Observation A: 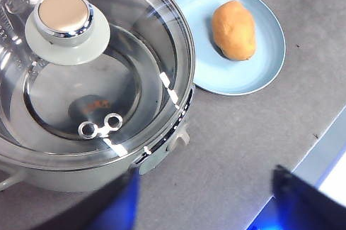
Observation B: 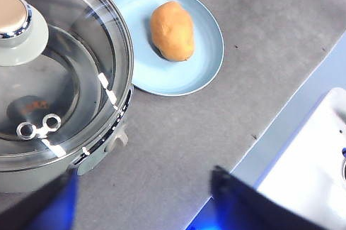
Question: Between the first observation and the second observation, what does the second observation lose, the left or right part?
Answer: left

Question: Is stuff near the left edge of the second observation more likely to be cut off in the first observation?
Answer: no

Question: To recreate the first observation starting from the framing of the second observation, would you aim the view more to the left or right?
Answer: left

